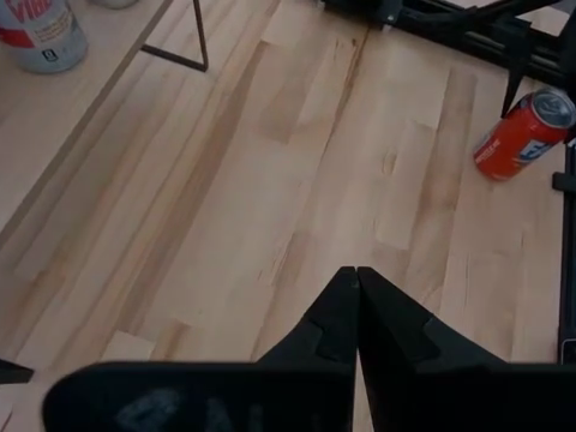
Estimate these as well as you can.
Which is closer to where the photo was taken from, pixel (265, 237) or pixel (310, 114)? Pixel (265, 237)
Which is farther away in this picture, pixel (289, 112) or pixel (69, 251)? Pixel (289, 112)
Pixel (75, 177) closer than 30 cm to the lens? No
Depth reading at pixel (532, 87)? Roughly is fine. 58 cm
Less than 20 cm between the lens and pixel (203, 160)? No
